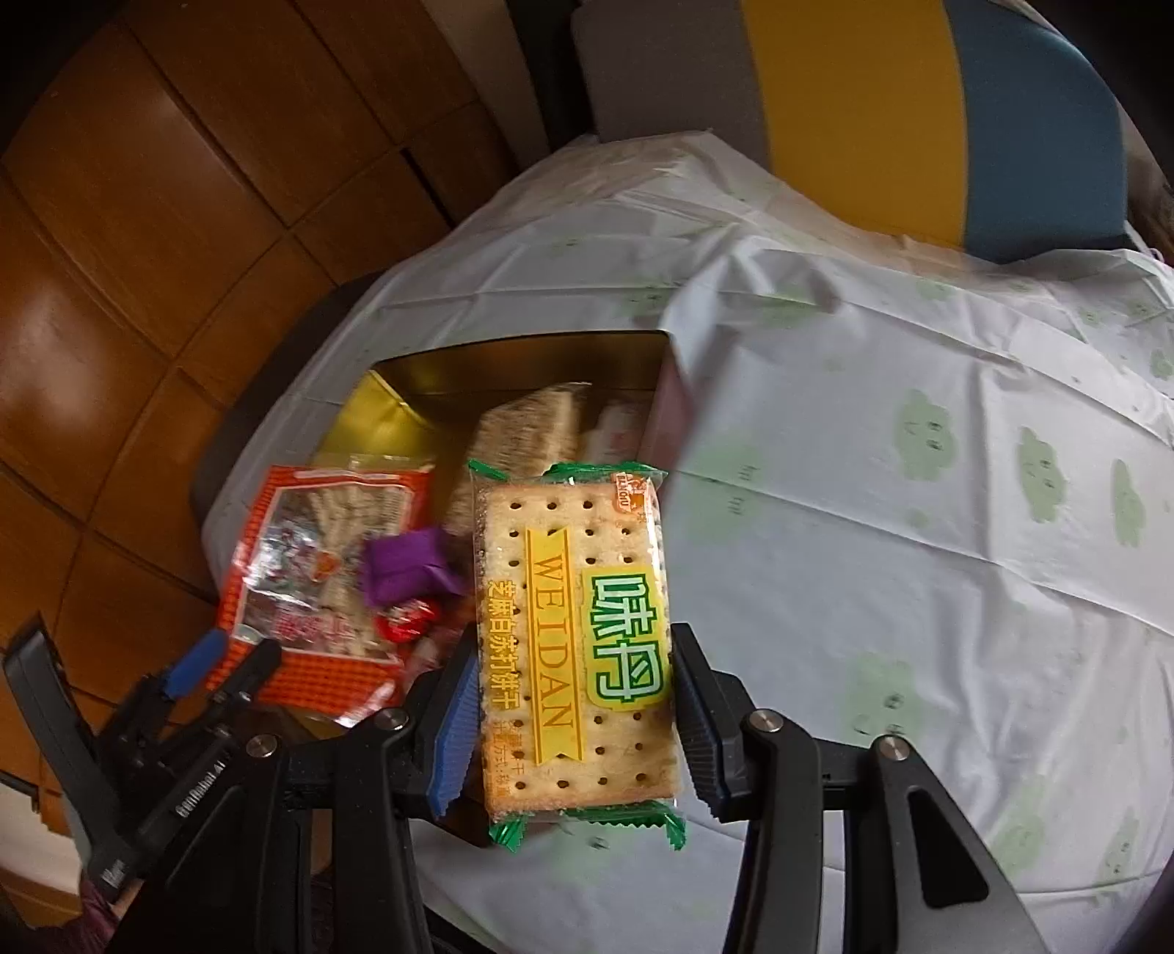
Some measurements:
Operator: In the real world, how wide is the cracker packet? I need it in centimetres.
Robot: 4.5 cm
